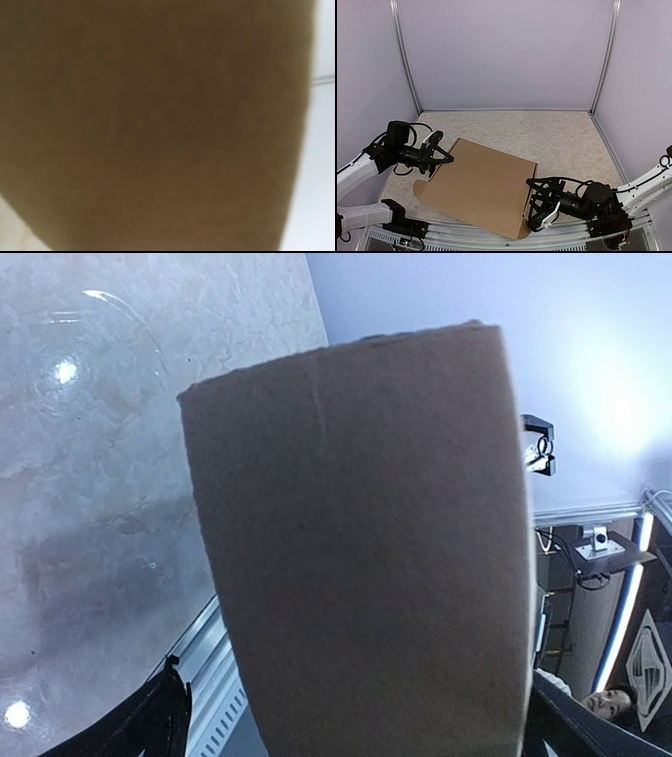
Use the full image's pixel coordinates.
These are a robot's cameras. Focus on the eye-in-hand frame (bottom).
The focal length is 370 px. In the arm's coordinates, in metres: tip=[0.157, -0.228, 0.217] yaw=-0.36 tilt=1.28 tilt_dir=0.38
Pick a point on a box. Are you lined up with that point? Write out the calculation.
Box: pixel (368, 547)
Spot straight below the gripper: (34, 622)
Error right in the image: about -0.030 m (measured in the arm's xy plane; from this camera angle, the point appears right of the landing spot)
Error up in the image: about 0.035 m
Image right, in the arm's axes = (cos(yaw), sin(yaw)) = (cos(-0.36), sin(-0.36)) = (0.936, -0.352)
Image up, in the arm's axes = (-sin(yaw), cos(yaw)) = (0.352, 0.936)
Move = error right * image right + error up * image up = -0.030 * (0.936, -0.352) + 0.035 * (0.352, 0.936) = (-0.016, 0.043) m
Target = tip + move = (0.157, -0.228) + (-0.016, 0.043) = (0.141, -0.185) m
Distance to move = sqrt((-0.016)^2 + 0.043^2) = 0.046 m
Lined up (within 0.02 m)? 0.046 >= 0.02, so no
